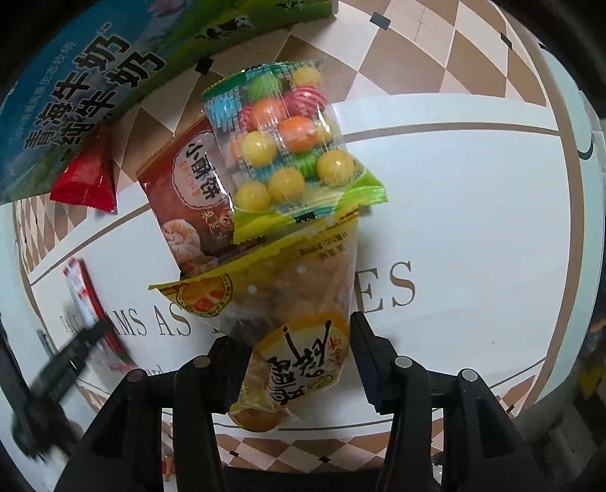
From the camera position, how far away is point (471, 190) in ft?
0.398

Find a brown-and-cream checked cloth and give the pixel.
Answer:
[435,53]

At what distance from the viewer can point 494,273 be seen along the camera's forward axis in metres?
0.133

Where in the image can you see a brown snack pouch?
(188, 196)

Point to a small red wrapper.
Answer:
(85, 181)

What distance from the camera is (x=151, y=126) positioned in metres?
0.127

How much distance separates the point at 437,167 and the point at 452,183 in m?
0.015

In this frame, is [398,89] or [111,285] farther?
[111,285]

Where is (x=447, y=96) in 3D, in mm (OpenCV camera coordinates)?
(94, -106, 102)

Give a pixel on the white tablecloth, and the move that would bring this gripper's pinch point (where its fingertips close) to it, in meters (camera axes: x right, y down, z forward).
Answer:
(474,211), offset (0.115, -0.069, -0.004)

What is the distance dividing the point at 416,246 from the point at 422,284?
0.026 meters

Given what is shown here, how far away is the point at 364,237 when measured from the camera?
0.134 m

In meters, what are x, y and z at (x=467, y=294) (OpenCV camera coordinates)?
(0.121, 0.026, 0.139)

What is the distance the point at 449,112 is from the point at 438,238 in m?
0.085

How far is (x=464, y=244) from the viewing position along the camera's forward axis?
0.132m

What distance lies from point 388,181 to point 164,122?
15.9 centimetres

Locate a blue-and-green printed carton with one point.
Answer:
(87, 79)

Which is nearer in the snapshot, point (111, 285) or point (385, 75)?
point (385, 75)

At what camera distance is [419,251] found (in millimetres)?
135

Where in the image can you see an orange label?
[299, 332]

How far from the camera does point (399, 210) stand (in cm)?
12.9

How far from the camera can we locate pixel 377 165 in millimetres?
123
